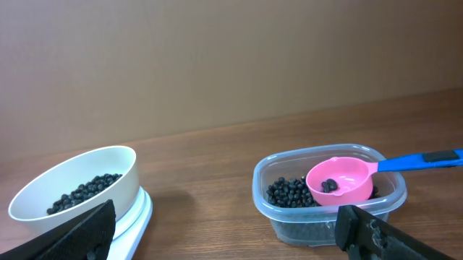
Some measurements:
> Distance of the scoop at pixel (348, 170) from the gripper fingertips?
approximately 26.2 centimeters
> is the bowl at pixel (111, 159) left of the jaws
yep
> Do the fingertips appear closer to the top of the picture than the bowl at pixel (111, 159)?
nope
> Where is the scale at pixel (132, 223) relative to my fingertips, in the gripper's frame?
left by 13.8 centimeters; down by 18.7 centimeters; forward by 17.3 centimeters
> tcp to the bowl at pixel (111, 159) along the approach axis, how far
approximately 27.8 centimeters
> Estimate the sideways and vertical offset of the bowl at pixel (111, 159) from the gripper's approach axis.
left by 20.8 centimeters; down by 14.8 centimeters
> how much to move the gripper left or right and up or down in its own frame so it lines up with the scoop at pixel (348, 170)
right by 15.4 centimeters; down by 10.3 centimeters
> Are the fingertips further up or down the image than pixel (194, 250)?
up
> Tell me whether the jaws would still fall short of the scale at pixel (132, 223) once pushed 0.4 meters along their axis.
nope
